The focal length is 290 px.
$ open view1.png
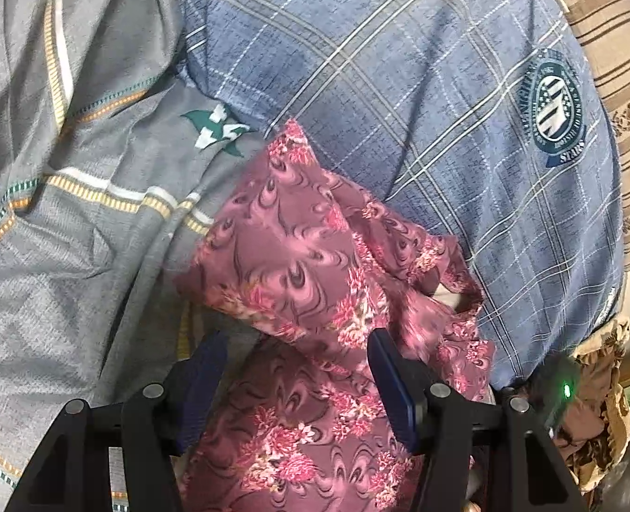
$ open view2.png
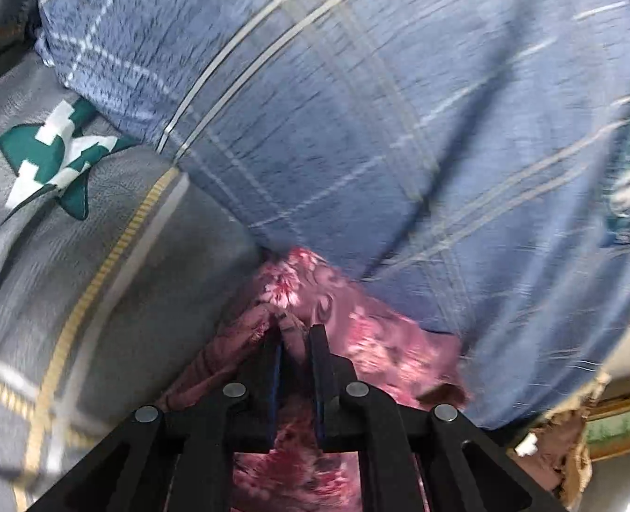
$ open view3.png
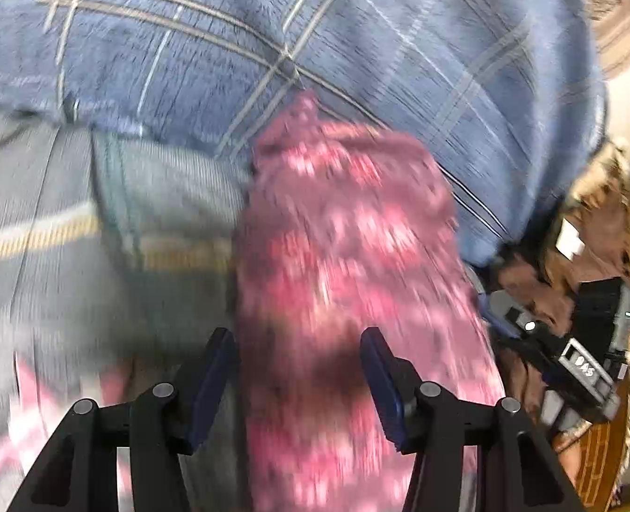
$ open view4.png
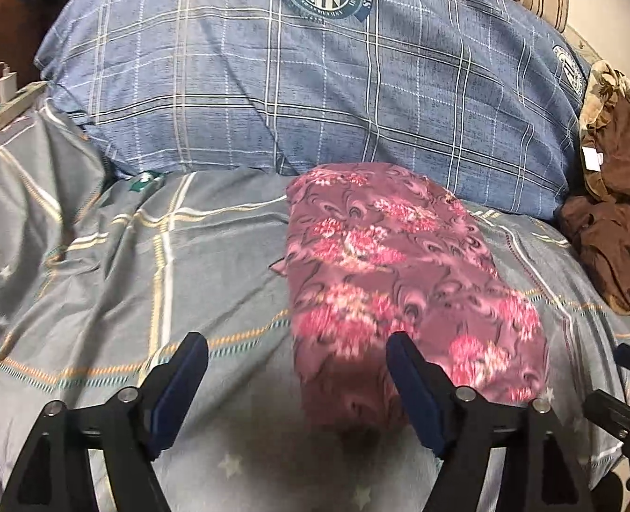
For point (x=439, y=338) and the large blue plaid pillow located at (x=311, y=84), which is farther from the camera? large blue plaid pillow located at (x=311, y=84)
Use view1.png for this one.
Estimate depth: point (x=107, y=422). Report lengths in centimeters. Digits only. 5.6
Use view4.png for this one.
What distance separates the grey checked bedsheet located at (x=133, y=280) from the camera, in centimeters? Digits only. 23.4
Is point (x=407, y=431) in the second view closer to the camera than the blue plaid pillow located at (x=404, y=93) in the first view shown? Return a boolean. true
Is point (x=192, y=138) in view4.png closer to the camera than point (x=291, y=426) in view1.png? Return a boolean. false
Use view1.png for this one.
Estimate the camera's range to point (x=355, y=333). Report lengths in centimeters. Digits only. 20.7
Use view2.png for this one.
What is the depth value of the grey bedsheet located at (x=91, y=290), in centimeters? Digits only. 8.6
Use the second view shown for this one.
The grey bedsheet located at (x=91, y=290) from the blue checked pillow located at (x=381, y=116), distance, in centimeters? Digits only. 14.2
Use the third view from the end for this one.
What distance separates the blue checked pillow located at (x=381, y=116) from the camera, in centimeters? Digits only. 11.7
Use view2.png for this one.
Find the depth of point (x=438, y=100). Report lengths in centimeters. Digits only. 10.8
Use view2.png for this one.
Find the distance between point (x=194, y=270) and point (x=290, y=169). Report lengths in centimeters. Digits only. 6.7
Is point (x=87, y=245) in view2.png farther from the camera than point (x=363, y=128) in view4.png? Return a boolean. false
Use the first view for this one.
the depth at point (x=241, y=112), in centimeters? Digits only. 26.3
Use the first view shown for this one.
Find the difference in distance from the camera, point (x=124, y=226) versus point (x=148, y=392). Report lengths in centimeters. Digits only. 7.8
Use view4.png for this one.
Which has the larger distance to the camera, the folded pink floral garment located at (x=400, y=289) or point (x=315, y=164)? point (x=315, y=164)
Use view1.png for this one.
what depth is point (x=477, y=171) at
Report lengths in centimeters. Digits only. 29.4
